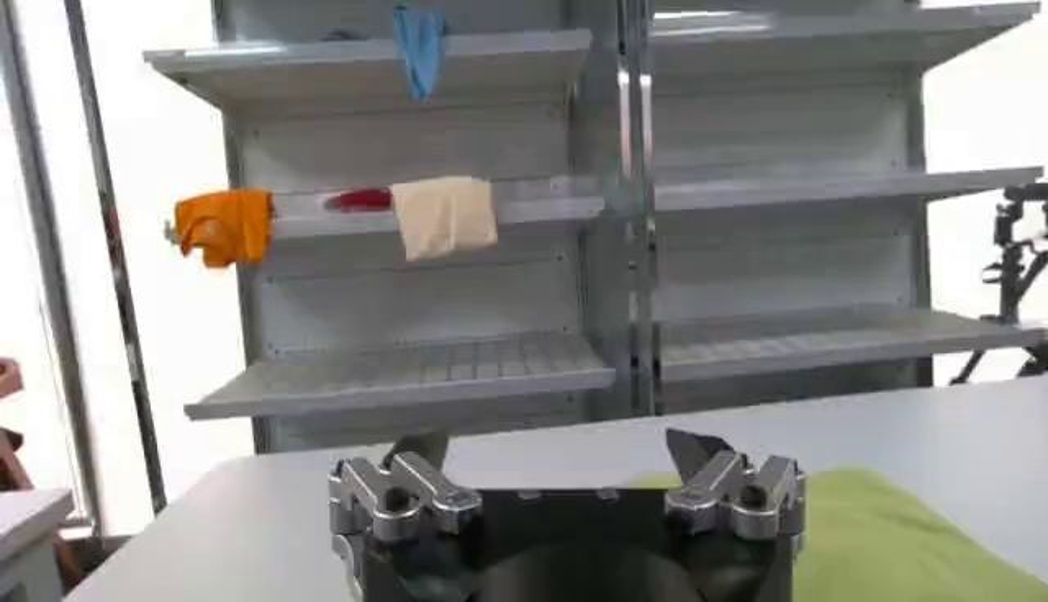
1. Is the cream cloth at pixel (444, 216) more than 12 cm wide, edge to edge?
Yep
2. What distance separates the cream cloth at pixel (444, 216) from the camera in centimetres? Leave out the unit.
109.2
